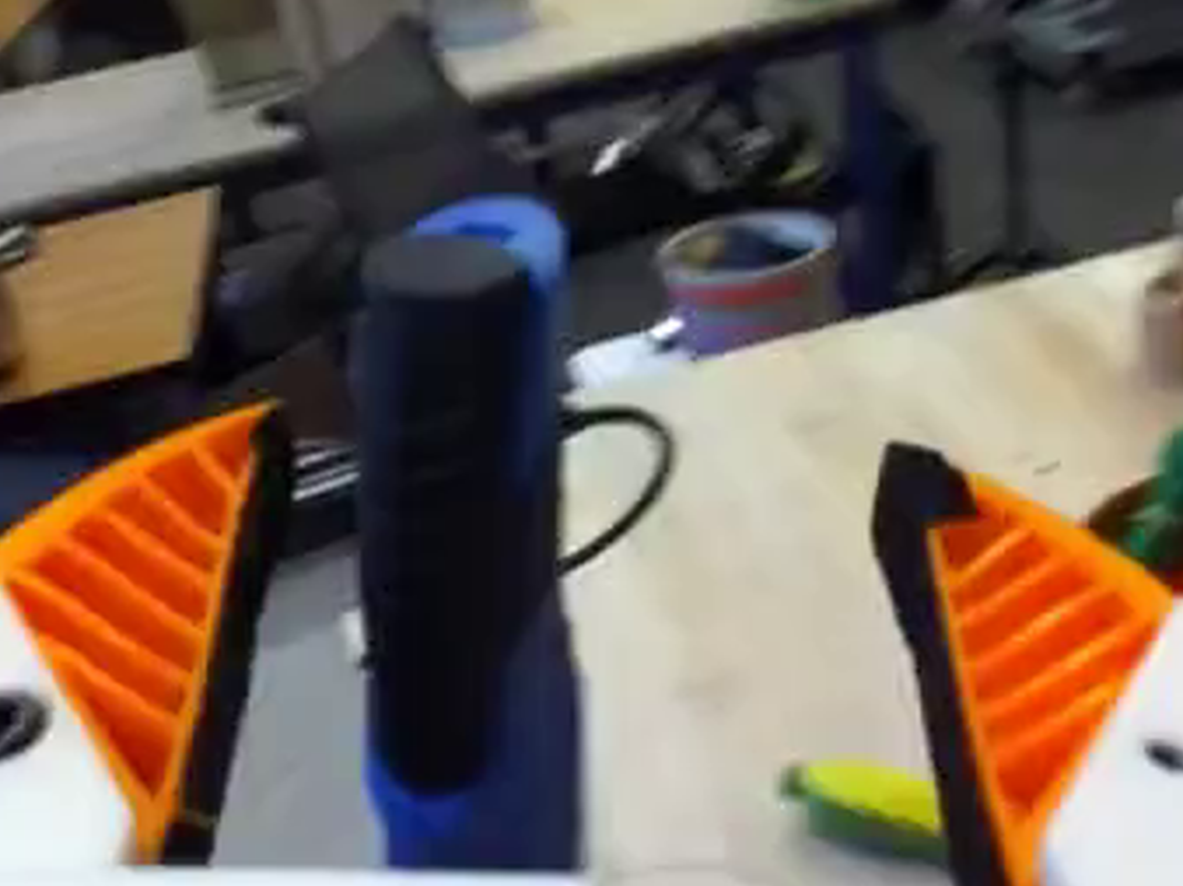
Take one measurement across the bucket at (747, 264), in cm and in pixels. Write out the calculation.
Actual size ≈ 15.0 cm
Opposite edges: (671, 298), (837, 253)
Size in pixels = √((837 - 671)² + (298 - 253)²) = 172 px
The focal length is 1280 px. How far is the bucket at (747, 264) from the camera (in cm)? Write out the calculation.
Depth = focal length · actual size / size in pixels = 1280 · 15.0 / 172 = 111.6 cm
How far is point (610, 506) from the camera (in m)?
0.842
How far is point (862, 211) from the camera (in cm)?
239.4
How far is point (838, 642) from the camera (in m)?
0.688
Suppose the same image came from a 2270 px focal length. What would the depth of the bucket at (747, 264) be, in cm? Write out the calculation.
Depth = focal length · actual size / size in pixels = 2270 · 15.0 / 172 = 198.0 cm
